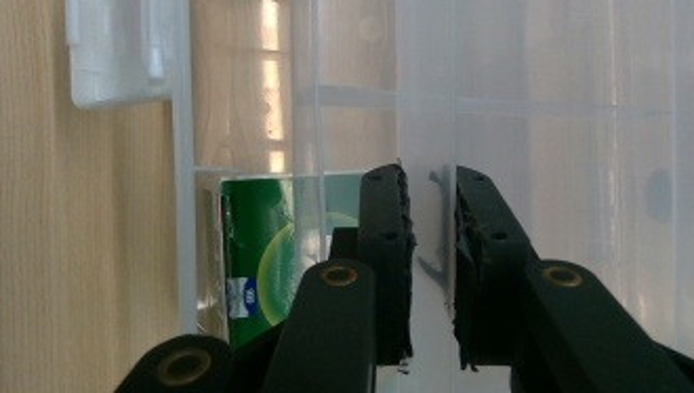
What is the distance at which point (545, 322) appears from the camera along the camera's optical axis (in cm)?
6.3

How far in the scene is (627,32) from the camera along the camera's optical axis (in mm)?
184

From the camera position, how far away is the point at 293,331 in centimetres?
6.2

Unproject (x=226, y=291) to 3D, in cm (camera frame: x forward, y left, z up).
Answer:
(17.7, 4.5, -3.5)

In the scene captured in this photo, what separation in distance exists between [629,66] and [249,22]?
0.19m

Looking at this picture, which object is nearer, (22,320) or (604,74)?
(604,74)

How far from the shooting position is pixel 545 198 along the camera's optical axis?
17.6 cm

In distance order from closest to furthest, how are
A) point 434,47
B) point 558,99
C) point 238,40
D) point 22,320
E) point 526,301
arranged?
1. point 526,301
2. point 434,47
3. point 558,99
4. point 22,320
5. point 238,40

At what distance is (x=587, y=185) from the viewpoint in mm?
184

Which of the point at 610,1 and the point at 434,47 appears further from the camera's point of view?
the point at 610,1

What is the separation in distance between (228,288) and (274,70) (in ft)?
0.44

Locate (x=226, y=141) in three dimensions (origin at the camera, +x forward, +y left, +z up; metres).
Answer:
(0.251, 0.065, 0.030)

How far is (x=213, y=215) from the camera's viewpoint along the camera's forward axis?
177 millimetres

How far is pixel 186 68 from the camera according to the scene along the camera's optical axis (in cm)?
14.9

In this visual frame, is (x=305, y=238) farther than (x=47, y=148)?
No

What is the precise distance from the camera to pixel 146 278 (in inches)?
9.40

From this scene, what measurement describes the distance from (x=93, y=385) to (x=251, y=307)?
110 mm

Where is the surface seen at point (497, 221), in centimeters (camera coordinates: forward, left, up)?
(8.0, -2.7, -0.5)

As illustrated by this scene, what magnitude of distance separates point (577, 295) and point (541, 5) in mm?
140

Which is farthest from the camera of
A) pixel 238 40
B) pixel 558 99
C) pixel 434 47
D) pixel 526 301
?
pixel 238 40

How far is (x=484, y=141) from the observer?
162 millimetres

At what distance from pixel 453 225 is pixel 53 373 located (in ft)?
0.71

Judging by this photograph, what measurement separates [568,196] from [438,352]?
116mm
